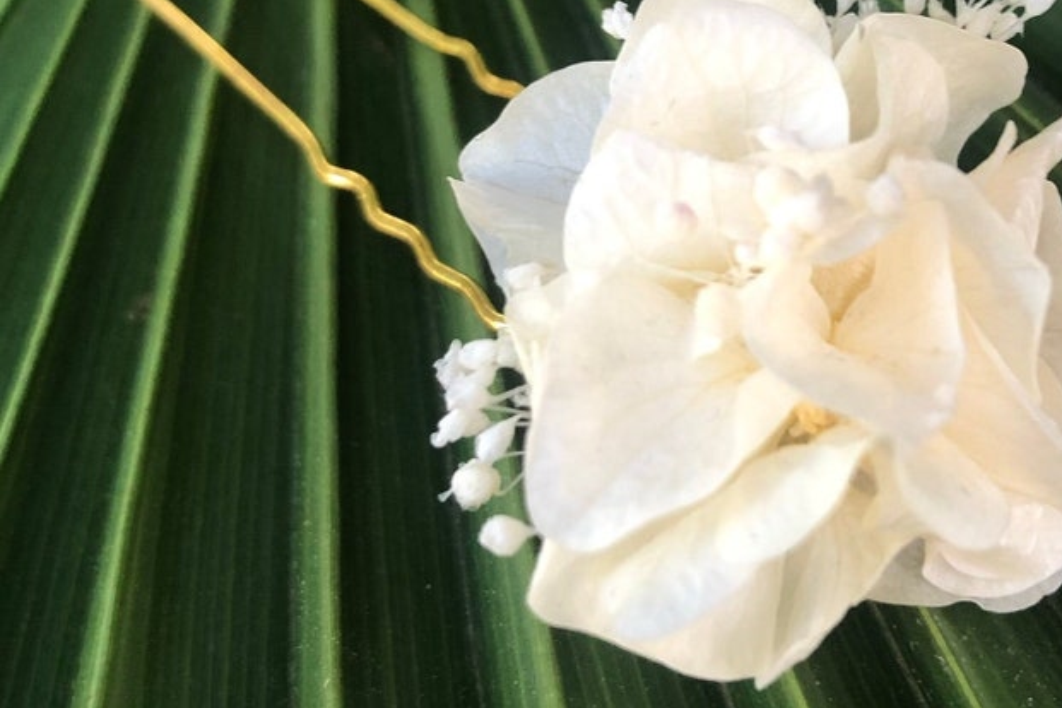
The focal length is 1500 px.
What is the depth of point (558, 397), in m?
0.086
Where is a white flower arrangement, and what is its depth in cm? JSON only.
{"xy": [785, 312], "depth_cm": 8.8}
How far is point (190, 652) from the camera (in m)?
0.111
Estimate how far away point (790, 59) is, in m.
0.092
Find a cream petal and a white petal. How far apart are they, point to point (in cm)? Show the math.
Cream petal: pixel (713, 541), depth ≈ 8.6 cm
White petal: pixel (638, 414), depth ≈ 8.7 cm
Difference in the image plane ≈ 0.8 cm
Depth difference = 8.7 − 8.6 = 0.1 cm
Straight-line distance = √(difference in the image plane² + depth difference²) = √(0.8² + 0.1²) = 0.8 cm
